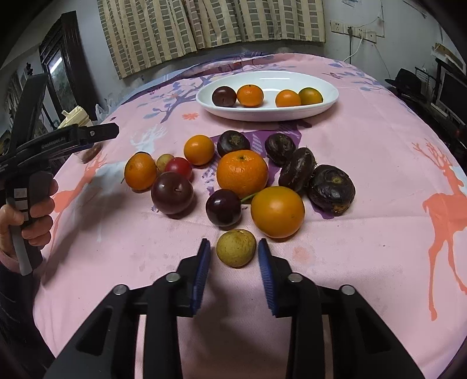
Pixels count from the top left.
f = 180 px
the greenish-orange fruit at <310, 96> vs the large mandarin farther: the greenish-orange fruit
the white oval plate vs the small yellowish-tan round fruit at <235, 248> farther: the white oval plate
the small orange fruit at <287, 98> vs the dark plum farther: the small orange fruit
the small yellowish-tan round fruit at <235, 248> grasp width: 27 mm
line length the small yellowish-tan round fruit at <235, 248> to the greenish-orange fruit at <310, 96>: 235 mm
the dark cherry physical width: 27 mm
